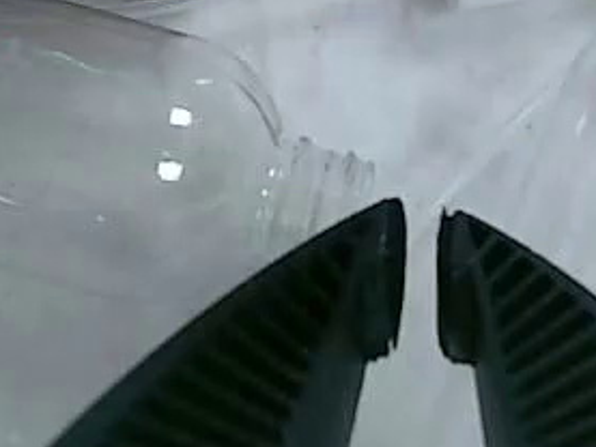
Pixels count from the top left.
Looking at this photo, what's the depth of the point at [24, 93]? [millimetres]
About 182 millimetres.
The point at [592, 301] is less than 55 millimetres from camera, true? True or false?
false
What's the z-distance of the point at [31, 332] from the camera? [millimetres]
The depth is 173 millimetres.
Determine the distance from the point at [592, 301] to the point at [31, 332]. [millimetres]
Estimated: 98 millimetres.
